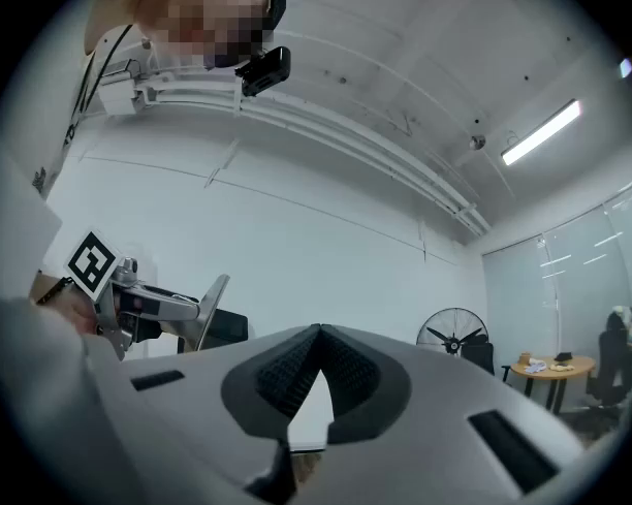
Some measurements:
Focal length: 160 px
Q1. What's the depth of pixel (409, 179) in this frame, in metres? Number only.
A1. 1.49

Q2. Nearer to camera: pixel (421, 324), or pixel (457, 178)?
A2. pixel (421, 324)

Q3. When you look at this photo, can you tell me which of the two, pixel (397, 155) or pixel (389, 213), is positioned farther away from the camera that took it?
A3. pixel (389, 213)

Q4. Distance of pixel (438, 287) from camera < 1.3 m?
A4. No

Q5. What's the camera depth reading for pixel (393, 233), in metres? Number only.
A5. 1.68

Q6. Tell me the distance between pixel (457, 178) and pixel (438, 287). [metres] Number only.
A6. 1.63

